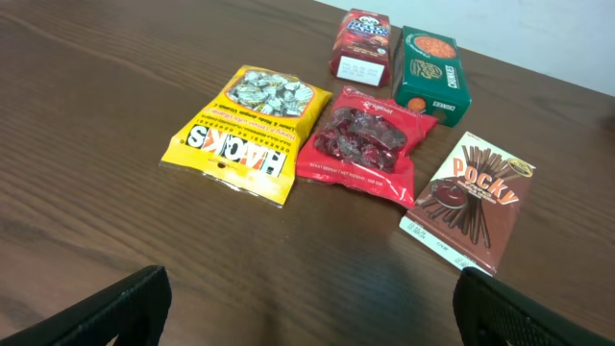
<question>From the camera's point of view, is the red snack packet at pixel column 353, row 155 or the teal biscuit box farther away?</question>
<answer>the teal biscuit box</answer>
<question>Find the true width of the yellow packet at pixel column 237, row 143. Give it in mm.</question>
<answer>98 millimetres</answer>
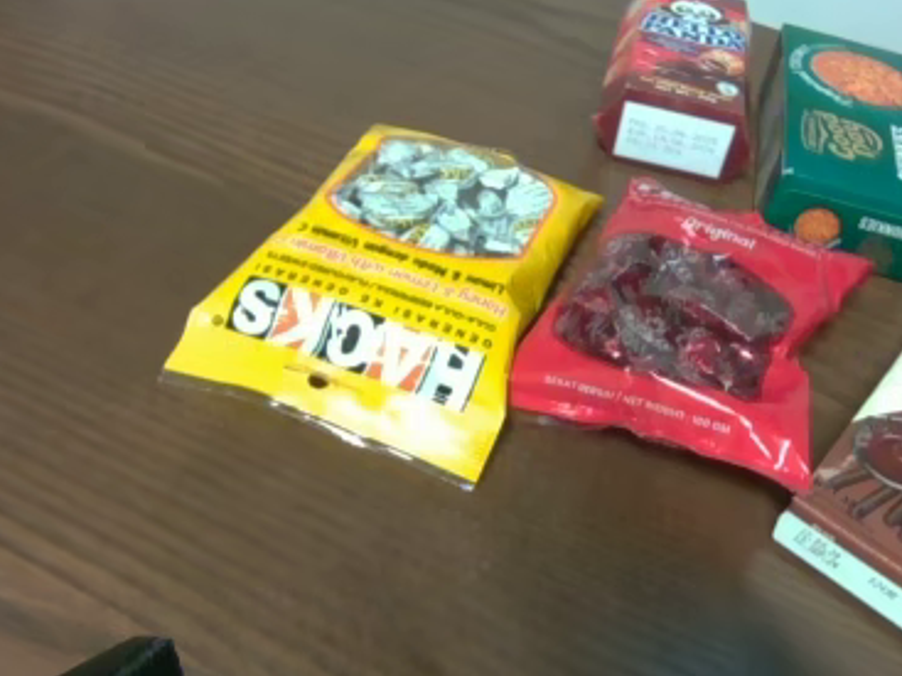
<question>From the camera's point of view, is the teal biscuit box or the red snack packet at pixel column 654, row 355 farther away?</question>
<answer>the teal biscuit box</answer>
